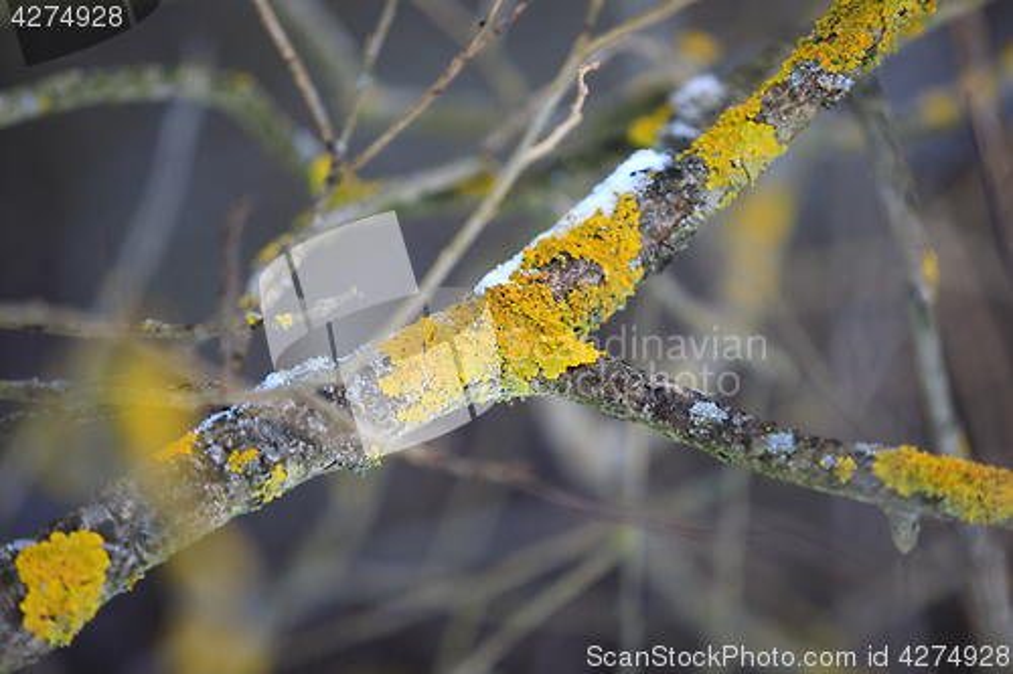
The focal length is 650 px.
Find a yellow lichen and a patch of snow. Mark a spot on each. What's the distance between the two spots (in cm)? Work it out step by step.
Yellow lichen: at (517, 322), depth: about 14.4 cm
Patch of snow: at (588, 207), depth: about 15.5 cm
Offset in the image plane: about 3.3 cm
Depth offset = 15.5 - 14.4 = 1.1 cm
Distance = sqrt(offset in the image plane^2 + depth offset^2) = sqrt(3.3^2 + 1.1^2) = 3.5 cm
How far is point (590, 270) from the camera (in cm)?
14.9
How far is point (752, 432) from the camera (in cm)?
13.4
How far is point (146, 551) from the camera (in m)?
0.12
